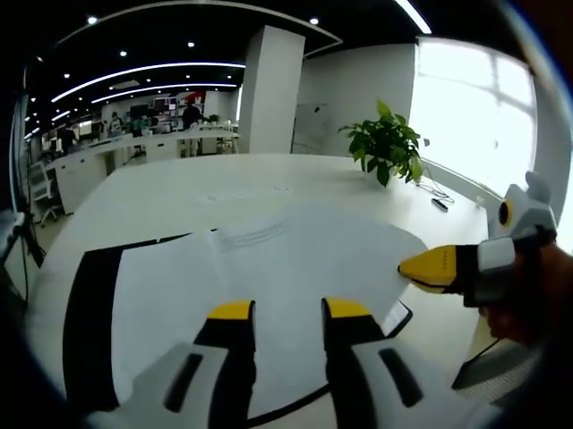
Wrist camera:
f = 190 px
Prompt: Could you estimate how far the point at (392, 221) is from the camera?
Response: 1.6 ft

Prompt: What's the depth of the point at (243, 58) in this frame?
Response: 12.0 ft

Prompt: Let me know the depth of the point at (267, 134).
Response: 8.9 ft

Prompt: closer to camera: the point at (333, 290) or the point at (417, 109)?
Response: The point at (333, 290)

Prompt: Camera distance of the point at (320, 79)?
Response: 9.6 ft

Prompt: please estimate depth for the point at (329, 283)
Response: 0.8 ft

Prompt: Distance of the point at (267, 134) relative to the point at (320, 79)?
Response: 5.5 ft

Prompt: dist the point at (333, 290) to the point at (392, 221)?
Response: 1.1 ft

